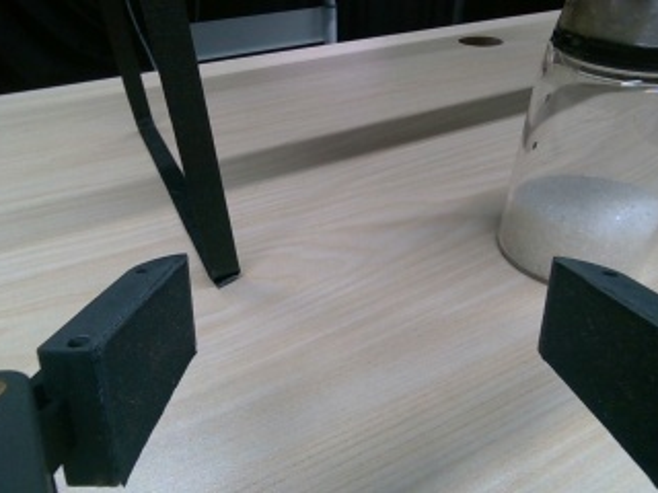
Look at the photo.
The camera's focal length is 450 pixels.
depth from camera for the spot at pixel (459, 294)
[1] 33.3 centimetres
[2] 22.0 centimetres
[2] 22.0 centimetres
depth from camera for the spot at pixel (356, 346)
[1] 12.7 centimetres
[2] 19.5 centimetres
[2] 19.5 centimetres
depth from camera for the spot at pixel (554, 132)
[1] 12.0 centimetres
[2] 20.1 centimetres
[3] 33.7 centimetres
[2] 20.1 centimetres
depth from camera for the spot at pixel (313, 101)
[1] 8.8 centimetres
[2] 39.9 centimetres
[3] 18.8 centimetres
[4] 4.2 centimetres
[2] 39.9 centimetres
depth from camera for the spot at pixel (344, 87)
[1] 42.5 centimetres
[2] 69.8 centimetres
[1] 42.5 centimetres
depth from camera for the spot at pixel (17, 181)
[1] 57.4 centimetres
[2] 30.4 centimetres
[2] 30.4 centimetres
